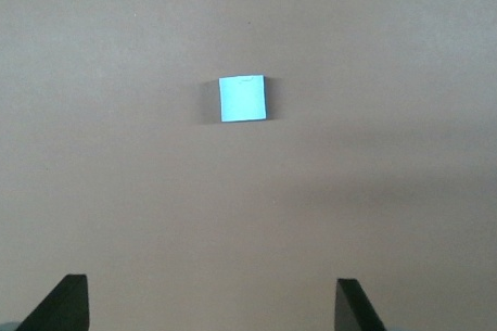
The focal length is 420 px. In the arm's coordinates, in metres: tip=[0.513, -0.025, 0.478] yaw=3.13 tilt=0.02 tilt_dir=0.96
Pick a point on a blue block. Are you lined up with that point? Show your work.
Blue block: pixel (241, 90)
Where the gripper would land: (235, 152)
Error right in the image ≈ 0.010 m
Error up in the image ≈ 0.092 m
Image right, in the arm's axes = (cos(yaw), sin(yaw)) = (cos(3.13), sin(3.13)) = (-1.000, 0.012)
Image up, in the arm's axes = (-sin(yaw), cos(yaw)) = (-0.012, -1.000)
Move = error right × image right + error up × image up = 0.010 × (-1.000, 0.012) + 0.092 × (-0.012, -1.000) = (-0.011, -0.092) m
Goal = tip + move = (0.513, -0.025) + (-0.011, -0.092) = (0.502, -0.117) m
Distance to move = √((-0.011)² + (-0.092)²) = 0.093 m
Lined up (within 0.02 m)? 0.093 ≥ 0.02, so no
